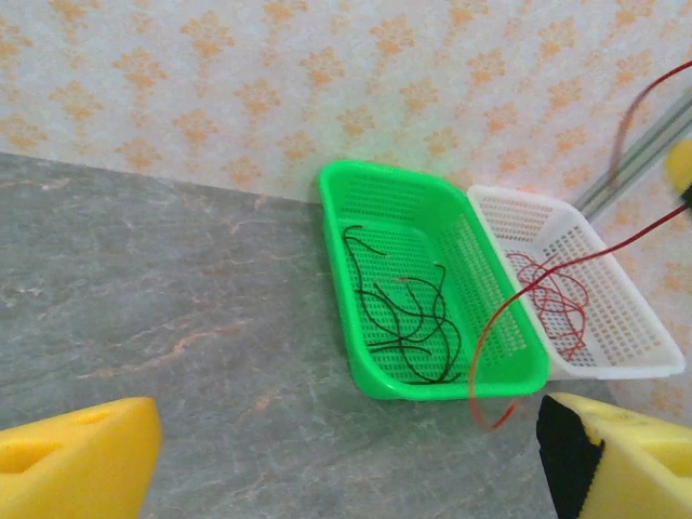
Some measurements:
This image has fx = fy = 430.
Estimate, in the real 3D scene, the distance from the surface at [673, 57] to the surface at [87, 420]. Answer in m. No need to be exact. Number only.
0.80
Which is farther from the spot the photo was taken from, the surface at [477, 135] or the surface at [54, 129]?
surface at [477, 135]
Quick one: depth of the surface at [363, 58]? Answer in m. No need to be exact. Number only.
0.54
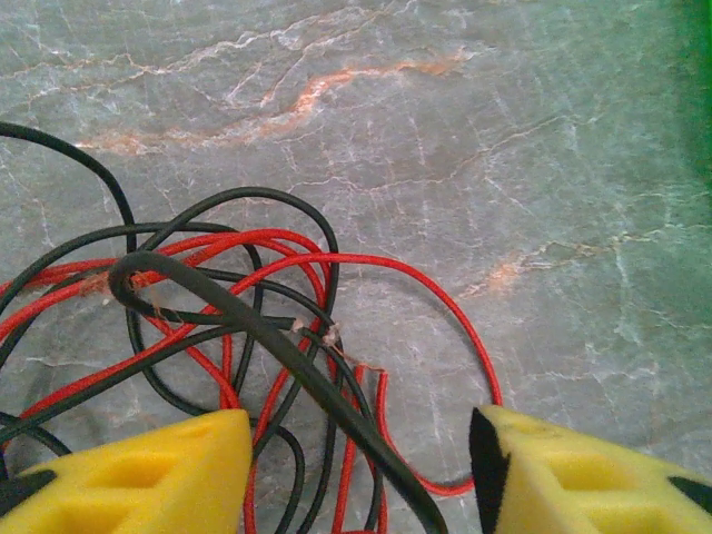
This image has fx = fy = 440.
Estimate, in the real 3D scene, the distance from the surface at [612, 112] to the surface at [156, 293]. Answer in m. No need to be exact. Number only.
0.23
Quick one: depth of the surface at [612, 112]? Answer in m. No need to be exact. Number only.
0.21
